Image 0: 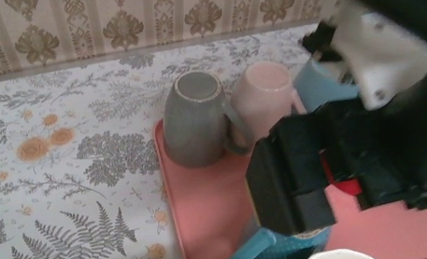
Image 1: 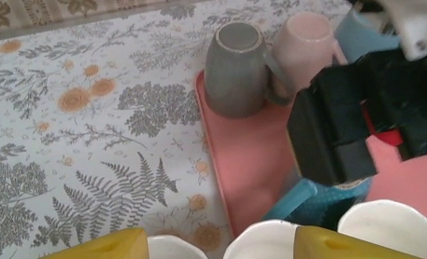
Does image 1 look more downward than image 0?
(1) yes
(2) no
1

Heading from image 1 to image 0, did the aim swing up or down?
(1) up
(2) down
1

